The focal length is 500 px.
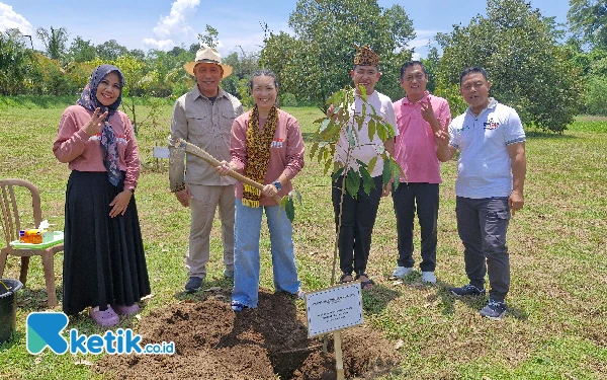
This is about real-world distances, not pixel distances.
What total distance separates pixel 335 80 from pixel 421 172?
568 inches

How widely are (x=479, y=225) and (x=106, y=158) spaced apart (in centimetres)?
305

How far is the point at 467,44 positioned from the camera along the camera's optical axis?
19.9 m

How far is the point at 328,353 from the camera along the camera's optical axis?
3.45 metres

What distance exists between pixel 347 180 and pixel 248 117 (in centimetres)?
99

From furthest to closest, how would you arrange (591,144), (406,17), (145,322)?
(406,17)
(591,144)
(145,322)

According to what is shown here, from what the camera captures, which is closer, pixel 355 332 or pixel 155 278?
pixel 355 332

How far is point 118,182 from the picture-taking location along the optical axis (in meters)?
3.85

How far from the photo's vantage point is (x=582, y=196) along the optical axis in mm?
9047

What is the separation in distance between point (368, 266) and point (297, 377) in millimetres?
2181

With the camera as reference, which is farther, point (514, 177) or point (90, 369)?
point (514, 177)

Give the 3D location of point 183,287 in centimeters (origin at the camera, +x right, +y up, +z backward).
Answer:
(-111, -90, -463)

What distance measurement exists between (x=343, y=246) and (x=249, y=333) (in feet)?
4.14

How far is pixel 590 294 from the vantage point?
4.52 metres

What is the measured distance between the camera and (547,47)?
1942 centimetres

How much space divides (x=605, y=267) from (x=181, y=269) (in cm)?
443

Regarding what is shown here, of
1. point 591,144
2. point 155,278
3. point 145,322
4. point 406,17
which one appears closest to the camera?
point 145,322

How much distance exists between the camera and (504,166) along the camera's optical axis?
3.97m

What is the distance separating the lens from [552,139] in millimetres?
19891

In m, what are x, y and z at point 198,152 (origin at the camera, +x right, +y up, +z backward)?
(-0.70, 0.25, -3.32)

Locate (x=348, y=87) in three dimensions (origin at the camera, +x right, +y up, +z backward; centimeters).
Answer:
(29, 66, -321)

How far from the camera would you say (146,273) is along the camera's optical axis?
13.9 feet
